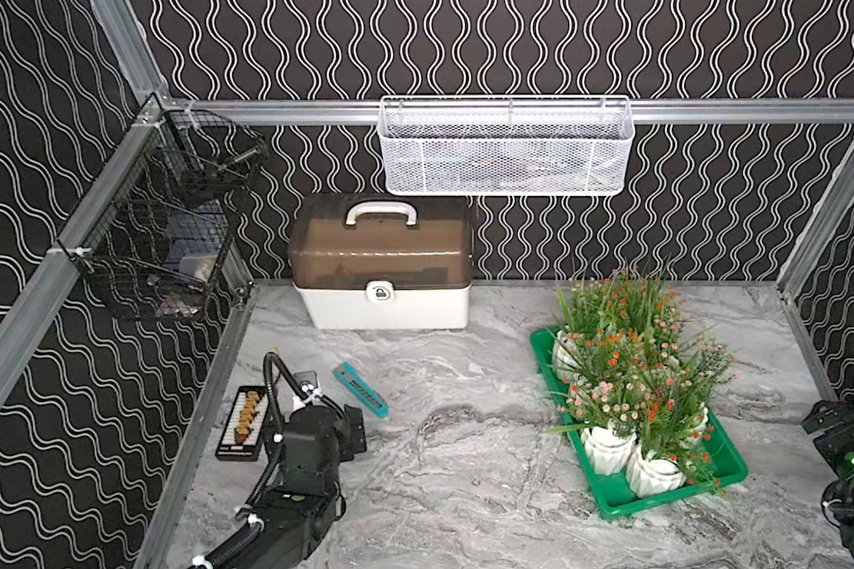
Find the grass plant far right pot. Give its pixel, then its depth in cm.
(668, 450), 88.5 cm
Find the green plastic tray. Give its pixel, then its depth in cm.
(719, 461), 95.0 cm
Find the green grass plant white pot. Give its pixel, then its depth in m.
(587, 315), 1.005 m
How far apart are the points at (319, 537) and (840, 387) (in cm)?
98.1
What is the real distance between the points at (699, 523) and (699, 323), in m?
0.426
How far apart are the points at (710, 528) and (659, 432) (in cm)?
18.1
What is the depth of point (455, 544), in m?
0.881
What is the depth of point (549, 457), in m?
0.974
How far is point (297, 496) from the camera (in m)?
0.674
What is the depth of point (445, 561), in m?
0.862
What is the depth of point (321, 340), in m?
1.132
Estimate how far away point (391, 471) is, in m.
0.958
